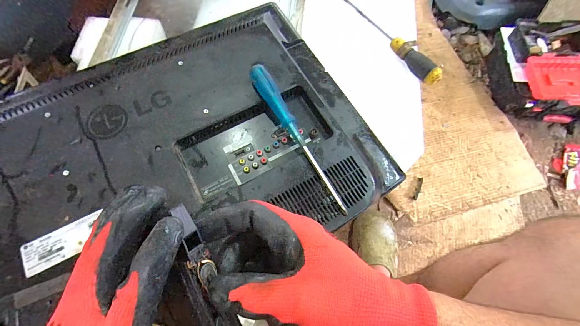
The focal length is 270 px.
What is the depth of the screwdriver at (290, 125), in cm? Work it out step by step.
Edges: (251, 68), (346, 212)
Physical span across the line of sight ≈ 24.1 cm
Span in pixels = √((346 - 251)² + (212 - 68)²) = 173 px
Distance from the camera = focal length × physical span / span in pixels = 270 × 24.1 / 173 = 37.6 cm
